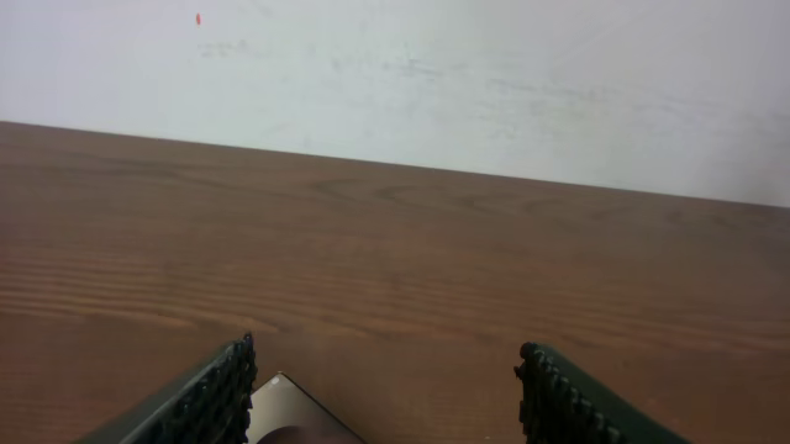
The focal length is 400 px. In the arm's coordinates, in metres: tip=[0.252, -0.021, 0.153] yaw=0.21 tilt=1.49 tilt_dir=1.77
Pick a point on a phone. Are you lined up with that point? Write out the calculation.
Phone: pixel (289, 418)
Where the gripper would land if lowered straight down: below the image
Offset right in the image ~ -0.042 m
Offset up in the image ~ 0.082 m
Image right, in the arm's axes = (cos(yaw), sin(yaw)) = (cos(0.21), sin(0.21)) = (0.978, 0.208)
Image up, in the arm's axes = (-sin(yaw), cos(yaw)) = (-0.208, 0.978)
Move = offset right * image right + offset up * image up = -0.042 * (0.978, 0.208) + 0.082 * (-0.208, 0.978) = (-0.058, 0.071) m
Goal = tip + move = (0.252, -0.021) + (-0.058, 0.071) = (0.194, 0.050) m
Distance to move = sqrt((-0.058)**2 + 0.071**2) = 0.092 m
Lined up (within 0.02 m)? 0.092 >= 0.02, so no
